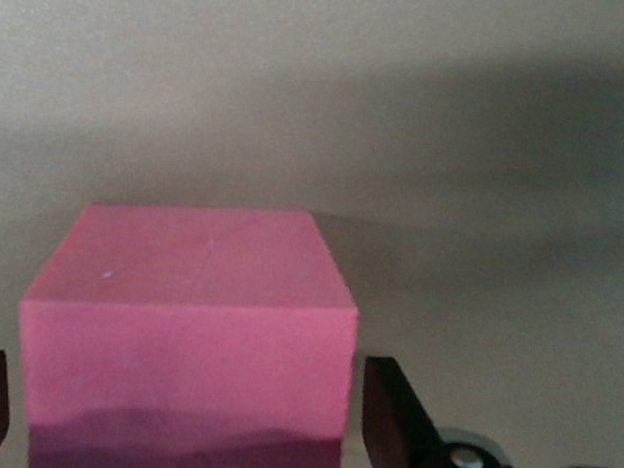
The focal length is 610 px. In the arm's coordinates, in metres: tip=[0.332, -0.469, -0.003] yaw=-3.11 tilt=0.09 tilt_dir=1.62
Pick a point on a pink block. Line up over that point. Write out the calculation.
Pink block: at (191, 331)
Spot straight below the gripper: (188, 373)
Error right in the picture: about 0.005 m
Error up in the picture: about 0.042 m
Picture right, in the arm's axes = (cos(yaw), sin(yaw)) = (cos(-3.11), sin(-3.11)) = (-1.000, -0.032)
Picture up, in the arm's axes = (-sin(yaw), cos(yaw)) = (0.032, -1.000)
Move = error right * picture right + error up * picture up = 0.005 * (-1.000, -0.032) + 0.042 * (0.032, -1.000) = (-0.004, -0.042) m
Target = tip + move = (0.332, -0.469) + (-0.004, -0.042) = (0.328, -0.511) m
Length of the move = sqrt((-0.004)^2 + (-0.042)^2) = 0.042 m
Lined up before moving (within 0.02 m)? 0.042 >= 0.02, so no
